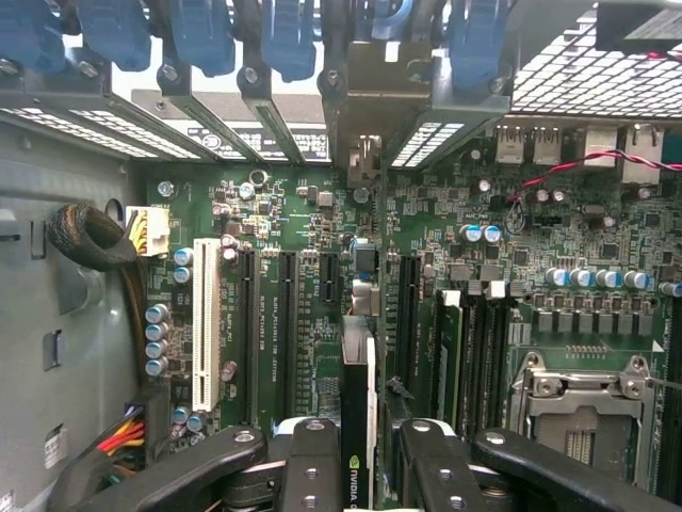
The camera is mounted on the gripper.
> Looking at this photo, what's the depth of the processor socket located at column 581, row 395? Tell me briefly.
21.5 cm or so.
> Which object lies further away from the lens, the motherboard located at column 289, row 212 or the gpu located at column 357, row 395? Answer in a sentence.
The motherboard is deeper.
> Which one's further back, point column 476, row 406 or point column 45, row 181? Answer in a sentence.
It's point column 476, row 406.
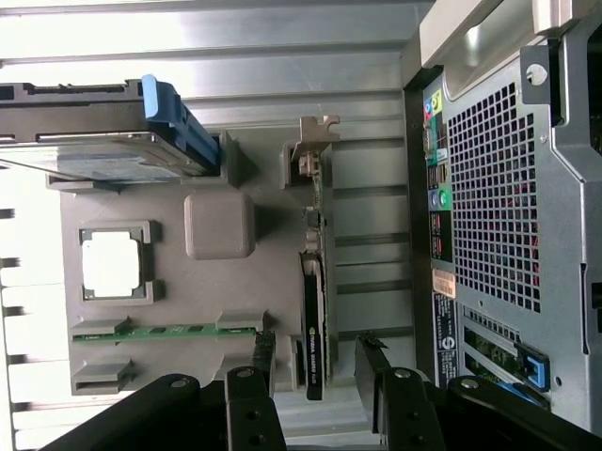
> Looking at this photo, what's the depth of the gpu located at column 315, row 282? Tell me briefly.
22.5 cm or so.
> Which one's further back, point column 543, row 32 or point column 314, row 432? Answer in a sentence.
It's point column 314, row 432.
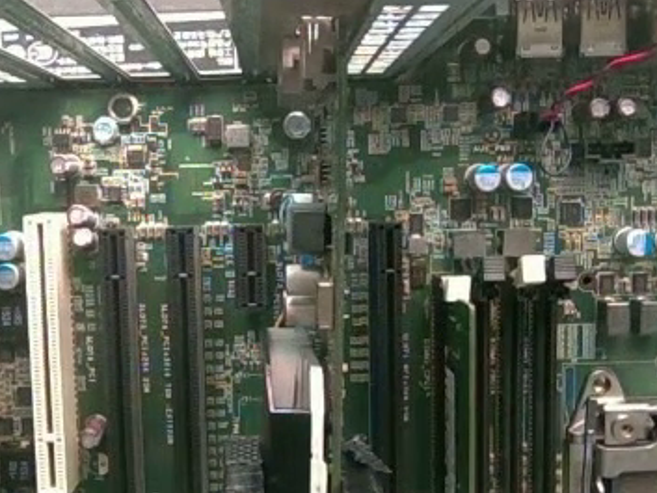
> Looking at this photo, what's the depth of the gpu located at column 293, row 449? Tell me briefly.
13.2 cm or so.
